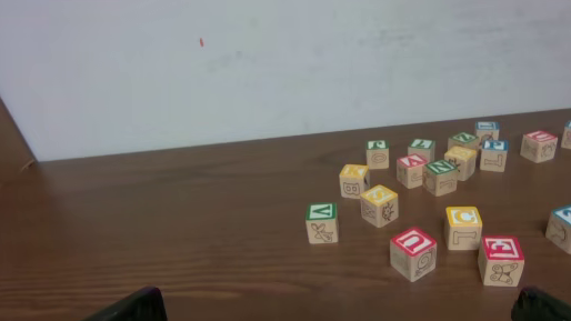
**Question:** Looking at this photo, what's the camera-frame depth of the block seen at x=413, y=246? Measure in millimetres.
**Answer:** 311

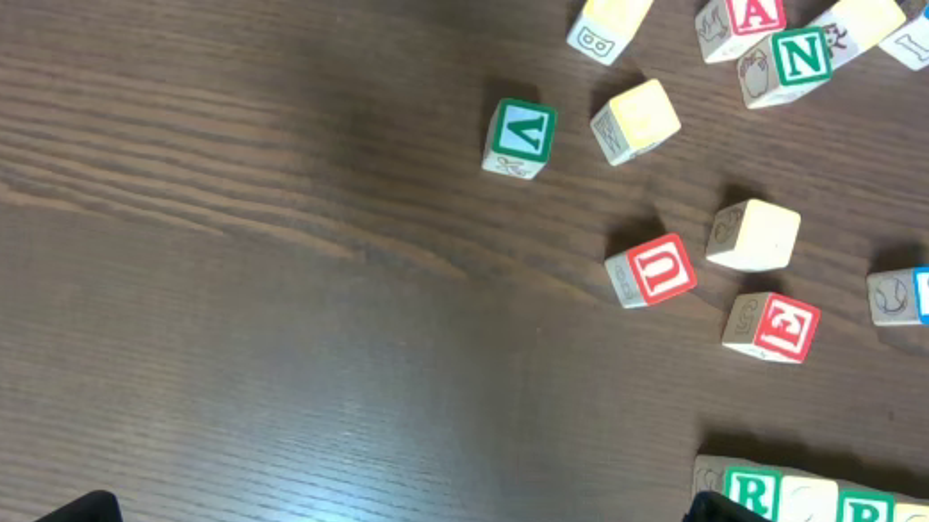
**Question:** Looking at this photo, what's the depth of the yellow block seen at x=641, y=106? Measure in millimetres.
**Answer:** 300

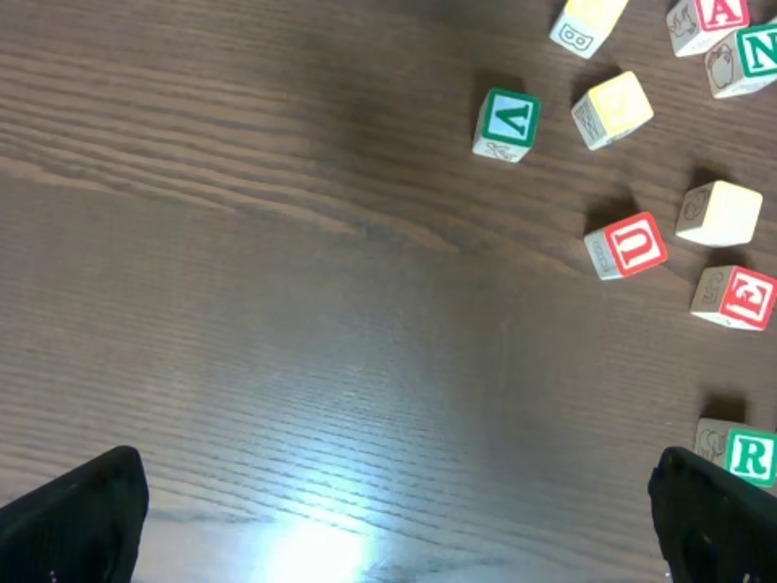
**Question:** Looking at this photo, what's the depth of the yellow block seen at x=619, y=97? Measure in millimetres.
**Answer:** 299

